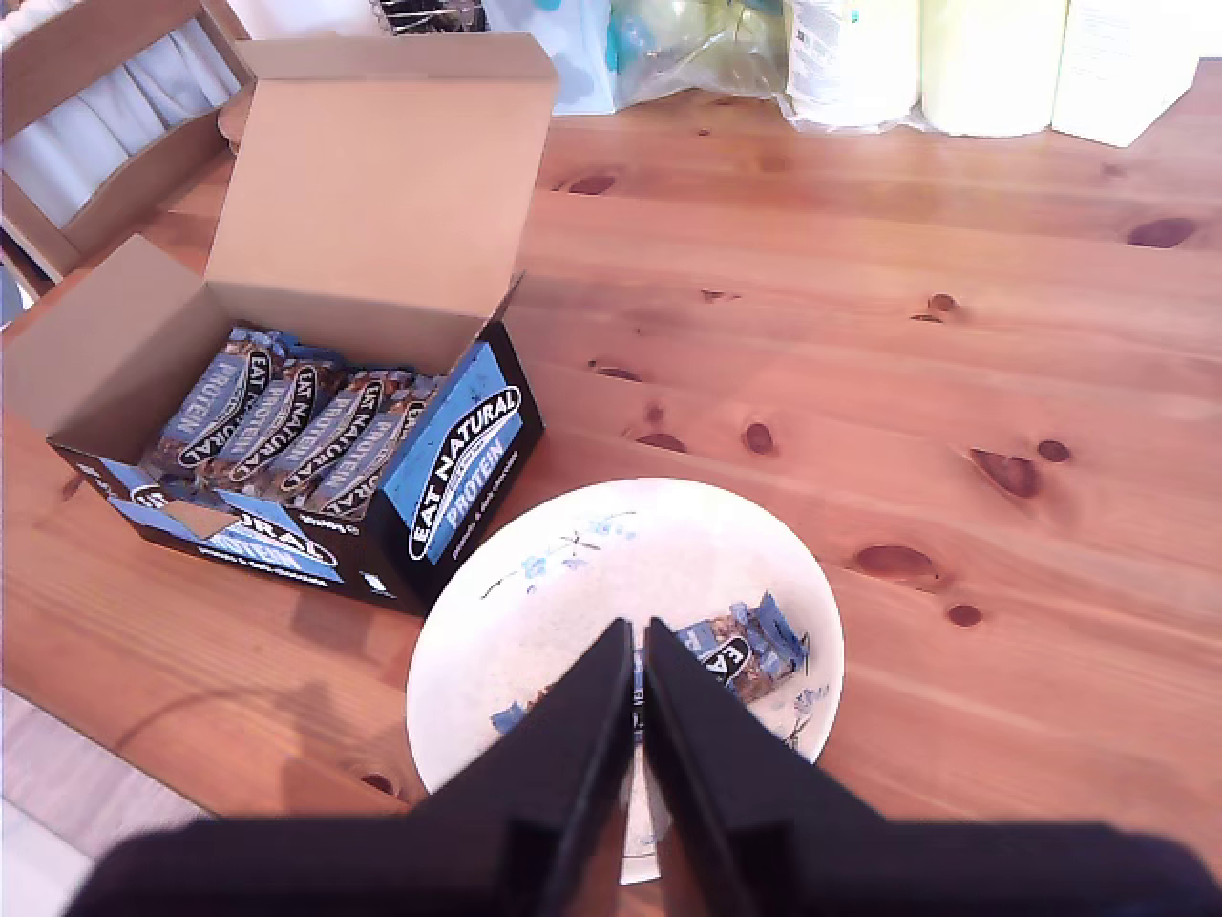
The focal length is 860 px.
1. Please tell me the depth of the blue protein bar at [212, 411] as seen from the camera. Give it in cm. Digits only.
53.6
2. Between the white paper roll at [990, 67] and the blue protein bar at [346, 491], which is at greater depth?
white paper roll
